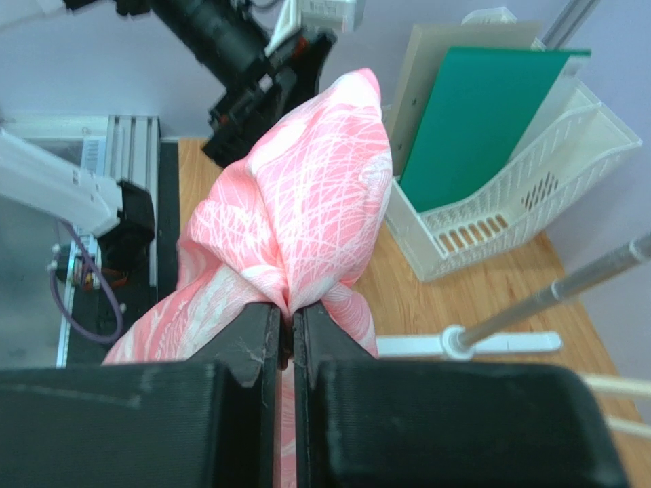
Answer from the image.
[INFO] the point at x=510, y=99 depth estimate: 67 cm
[INFO] the point at x=457, y=131 depth from viewpoint: 69 cm
[INFO] the point at x=641, y=377 observed depth: 74 cm
[INFO] deeper object, the point at x=647, y=66 vs the point at x=317, y=42: the point at x=647, y=66
[INFO] camera-nearest of the point at x=639, y=287 and the point at x=216, y=213: the point at x=216, y=213
[INFO] true distance the point at x=641, y=377 to the point at x=647, y=66: 49 cm
